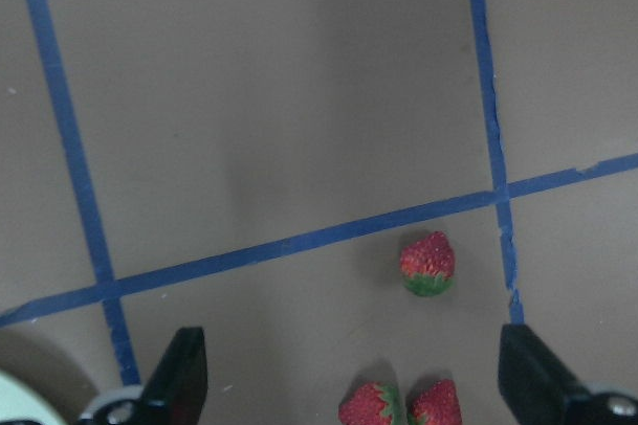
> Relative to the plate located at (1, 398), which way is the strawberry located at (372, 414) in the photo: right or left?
Right.
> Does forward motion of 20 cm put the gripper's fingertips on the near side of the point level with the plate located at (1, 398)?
No.
